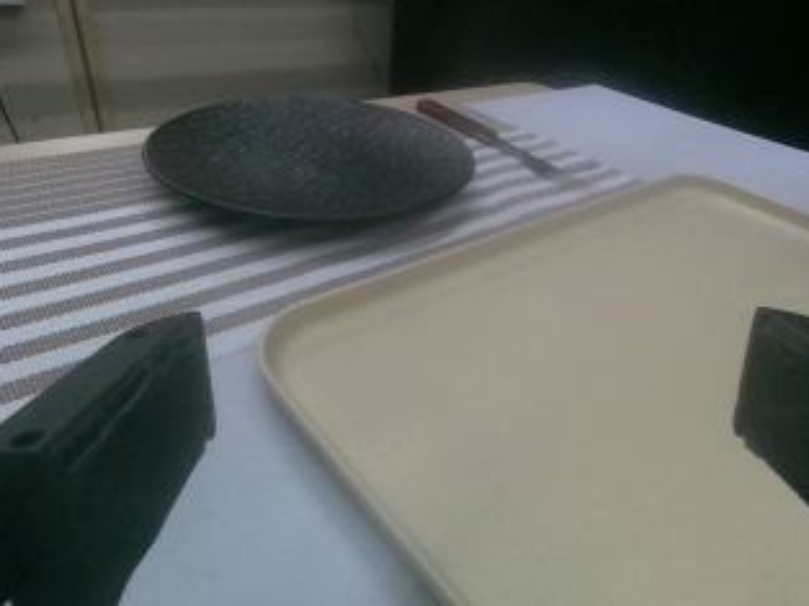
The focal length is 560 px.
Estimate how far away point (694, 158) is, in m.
0.497
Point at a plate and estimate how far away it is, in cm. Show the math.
Location: (295, 158)
Edges: (145, 157), (472, 157)
Apparent size = 472 - 145 = 327 px
Real size: about 20.5 cm
Distance = focal length * real size / apparent size = 560 * 20.5 / 327 = 35.1 cm
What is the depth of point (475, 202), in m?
0.375
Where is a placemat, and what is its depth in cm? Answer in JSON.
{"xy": [42, 251], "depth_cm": 27.6}
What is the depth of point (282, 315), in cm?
23.4
